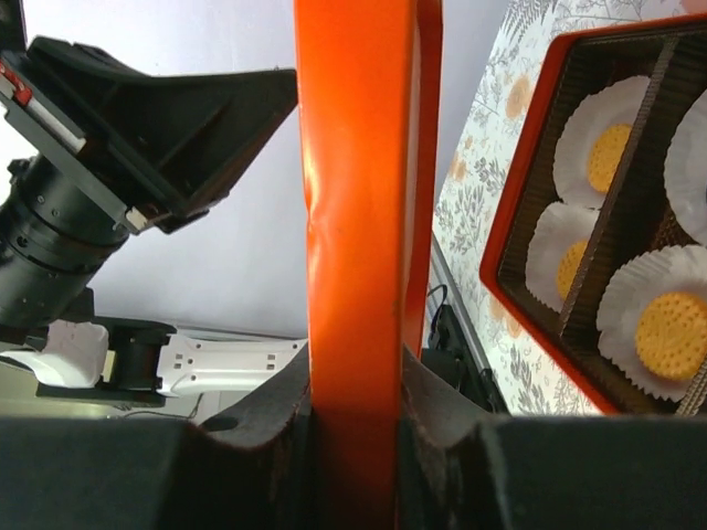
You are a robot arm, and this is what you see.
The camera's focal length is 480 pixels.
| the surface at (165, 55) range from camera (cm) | 61 |
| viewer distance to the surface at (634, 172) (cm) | 28 |
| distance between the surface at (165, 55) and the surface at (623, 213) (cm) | 57 |
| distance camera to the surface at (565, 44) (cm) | 35 |
